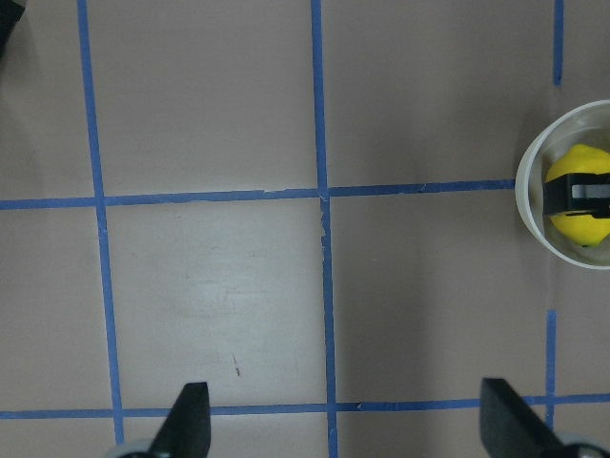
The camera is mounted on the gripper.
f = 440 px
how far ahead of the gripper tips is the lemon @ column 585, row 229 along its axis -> About 26 centimeters, forward only.
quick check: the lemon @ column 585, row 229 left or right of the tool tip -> Right for the lemon @ column 585, row 229.
